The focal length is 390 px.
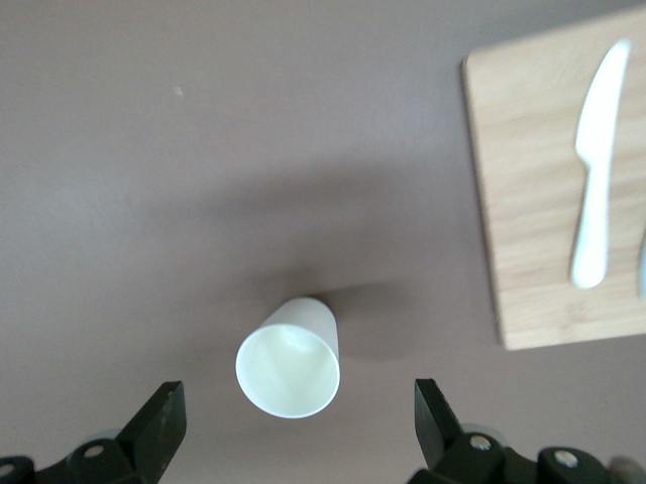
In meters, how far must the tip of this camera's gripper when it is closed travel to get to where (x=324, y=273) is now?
0.187

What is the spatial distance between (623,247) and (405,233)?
0.542ft

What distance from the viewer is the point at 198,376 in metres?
0.387

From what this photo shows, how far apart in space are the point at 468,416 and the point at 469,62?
1.002 ft

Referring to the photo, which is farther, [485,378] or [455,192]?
[485,378]

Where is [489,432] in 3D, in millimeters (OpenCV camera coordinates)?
(152, 176, 361)

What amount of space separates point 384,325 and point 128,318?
0.813ft

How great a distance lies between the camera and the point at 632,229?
11.54 inches

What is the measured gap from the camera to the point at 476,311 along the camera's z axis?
337mm

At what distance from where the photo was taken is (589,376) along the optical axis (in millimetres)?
336

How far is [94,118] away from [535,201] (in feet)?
1.233

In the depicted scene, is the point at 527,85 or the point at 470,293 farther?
the point at 470,293

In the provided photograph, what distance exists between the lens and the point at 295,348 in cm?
36.0

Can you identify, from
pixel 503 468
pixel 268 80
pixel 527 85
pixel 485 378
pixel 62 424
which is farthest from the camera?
pixel 62 424

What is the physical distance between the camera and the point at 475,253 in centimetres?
32.7

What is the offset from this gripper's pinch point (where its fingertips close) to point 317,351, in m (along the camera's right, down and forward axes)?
(0.004, 0.038, 0.189)

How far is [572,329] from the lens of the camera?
1.038 feet

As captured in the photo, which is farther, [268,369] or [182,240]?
[182,240]

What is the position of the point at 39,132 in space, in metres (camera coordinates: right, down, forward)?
(-0.259, -0.101, 0.351)

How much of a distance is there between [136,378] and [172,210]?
182 mm

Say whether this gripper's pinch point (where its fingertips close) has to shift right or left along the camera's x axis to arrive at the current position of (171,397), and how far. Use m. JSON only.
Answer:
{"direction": "left", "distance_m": 0.043}

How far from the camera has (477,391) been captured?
13.91 inches

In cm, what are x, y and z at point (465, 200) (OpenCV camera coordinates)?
(11.5, -3.6, 31.8)

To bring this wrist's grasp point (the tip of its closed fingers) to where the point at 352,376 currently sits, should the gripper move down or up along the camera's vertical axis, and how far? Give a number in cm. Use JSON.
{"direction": "down", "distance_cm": 6.5}

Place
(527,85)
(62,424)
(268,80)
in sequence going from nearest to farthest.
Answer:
(527,85) < (268,80) < (62,424)

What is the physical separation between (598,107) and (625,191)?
0.216 feet

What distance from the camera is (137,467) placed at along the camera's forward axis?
11.2 centimetres
